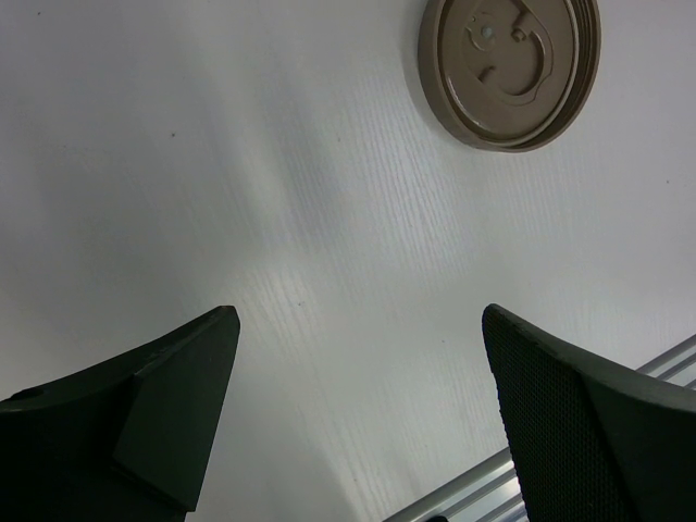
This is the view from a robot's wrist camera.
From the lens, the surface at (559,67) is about 262 millimeters away.
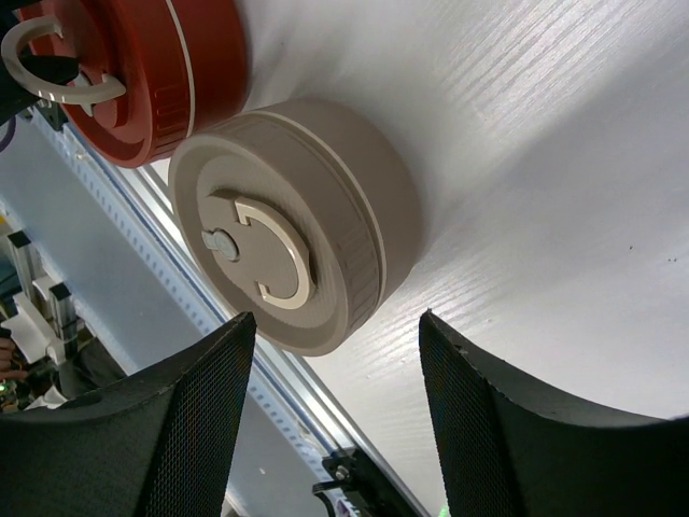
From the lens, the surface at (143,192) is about 381 millimeters away.
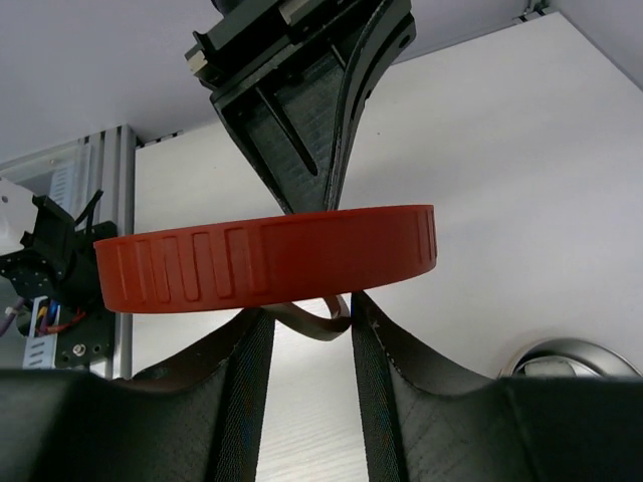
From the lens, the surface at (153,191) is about 580 millimeters away.
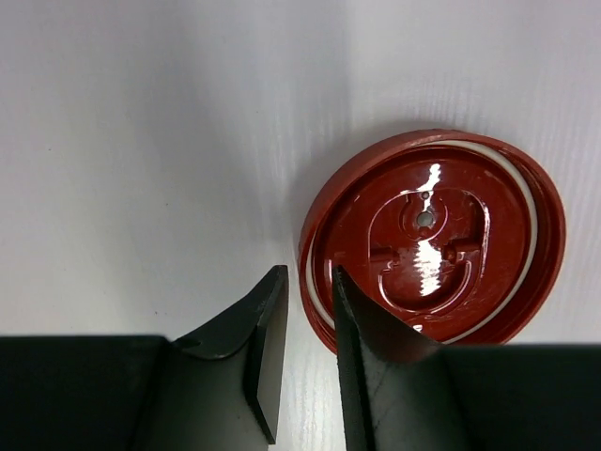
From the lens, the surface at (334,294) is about 115 millimeters away.
